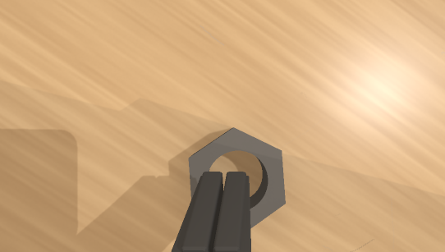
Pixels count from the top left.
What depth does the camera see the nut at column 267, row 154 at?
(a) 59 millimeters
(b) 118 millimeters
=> (b) 118 millimeters
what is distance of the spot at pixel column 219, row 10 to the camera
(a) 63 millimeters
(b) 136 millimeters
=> (b) 136 millimeters
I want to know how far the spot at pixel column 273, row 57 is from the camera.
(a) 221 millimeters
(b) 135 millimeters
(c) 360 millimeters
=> (b) 135 millimeters
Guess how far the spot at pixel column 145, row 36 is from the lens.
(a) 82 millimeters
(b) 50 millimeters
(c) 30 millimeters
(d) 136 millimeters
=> (d) 136 millimeters
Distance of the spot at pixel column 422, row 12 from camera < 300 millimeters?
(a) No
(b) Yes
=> (b) Yes
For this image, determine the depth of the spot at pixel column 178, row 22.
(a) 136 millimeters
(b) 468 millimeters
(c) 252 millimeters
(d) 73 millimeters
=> (a) 136 millimeters
